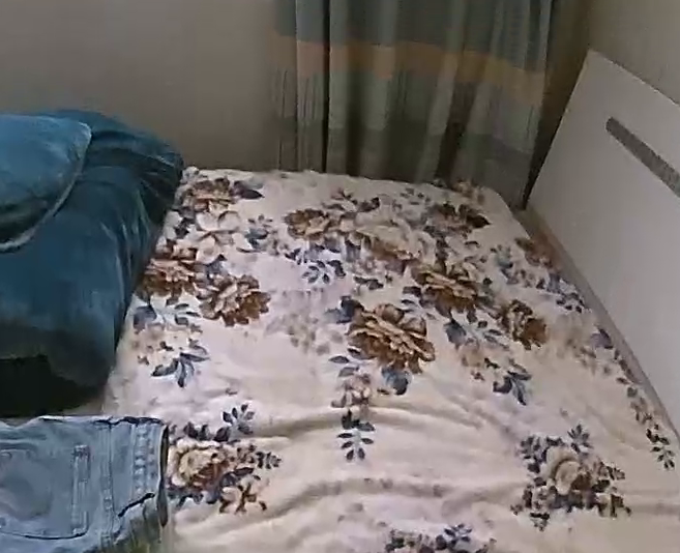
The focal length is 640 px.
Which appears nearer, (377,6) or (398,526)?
(398,526)

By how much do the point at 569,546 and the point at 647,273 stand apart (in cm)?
65.9

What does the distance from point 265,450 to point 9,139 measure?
71.4cm

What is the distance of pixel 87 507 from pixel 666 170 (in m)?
1.247

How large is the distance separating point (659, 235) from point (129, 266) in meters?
1.060

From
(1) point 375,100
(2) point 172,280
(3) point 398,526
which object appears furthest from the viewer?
(1) point 375,100

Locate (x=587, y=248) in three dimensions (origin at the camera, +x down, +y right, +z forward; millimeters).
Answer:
(-83, 598, 1468)

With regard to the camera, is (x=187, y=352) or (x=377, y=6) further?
(x=377, y=6)

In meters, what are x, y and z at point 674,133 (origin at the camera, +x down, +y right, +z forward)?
(-0.321, 0.719, 1.213)

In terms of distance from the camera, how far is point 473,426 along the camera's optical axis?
98.2 centimetres

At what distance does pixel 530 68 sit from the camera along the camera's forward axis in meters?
1.558

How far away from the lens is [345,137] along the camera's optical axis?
66.66 inches

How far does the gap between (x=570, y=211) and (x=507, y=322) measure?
49.5cm

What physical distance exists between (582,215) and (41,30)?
4.678 feet

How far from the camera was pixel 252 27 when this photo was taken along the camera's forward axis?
1556 millimetres

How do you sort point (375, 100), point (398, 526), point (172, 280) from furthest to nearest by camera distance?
point (375, 100), point (172, 280), point (398, 526)

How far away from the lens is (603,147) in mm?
1446

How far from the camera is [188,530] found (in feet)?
2.499

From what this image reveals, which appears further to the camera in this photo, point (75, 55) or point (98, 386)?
point (75, 55)

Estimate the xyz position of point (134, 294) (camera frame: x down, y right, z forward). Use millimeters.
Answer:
(29, -374, 1131)

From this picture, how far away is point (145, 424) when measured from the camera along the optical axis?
0.712 metres

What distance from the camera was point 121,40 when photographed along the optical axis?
1.517 meters

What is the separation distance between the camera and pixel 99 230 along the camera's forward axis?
3.435ft
